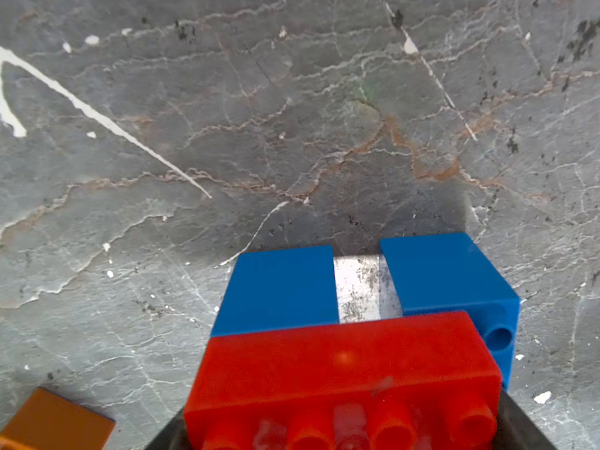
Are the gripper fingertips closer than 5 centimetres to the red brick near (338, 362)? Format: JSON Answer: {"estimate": true}
